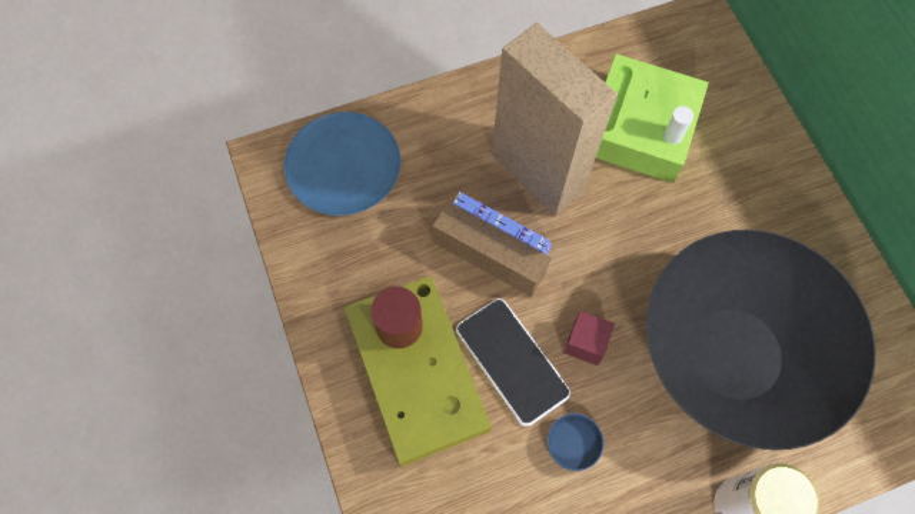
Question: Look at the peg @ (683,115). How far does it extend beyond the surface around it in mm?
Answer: 49 millimeters

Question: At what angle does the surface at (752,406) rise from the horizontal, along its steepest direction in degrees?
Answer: 41 deg

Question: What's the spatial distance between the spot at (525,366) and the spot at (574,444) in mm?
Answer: 102 millimeters

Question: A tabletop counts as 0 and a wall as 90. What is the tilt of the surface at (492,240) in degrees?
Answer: 0 deg

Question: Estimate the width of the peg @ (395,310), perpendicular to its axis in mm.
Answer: 53 millimeters

